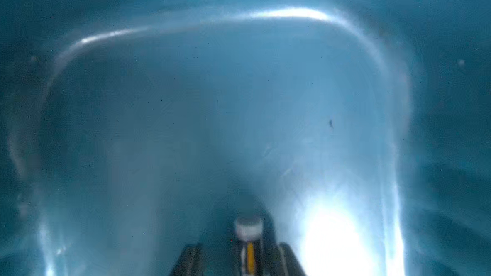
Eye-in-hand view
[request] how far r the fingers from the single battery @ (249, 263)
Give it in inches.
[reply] 0.1
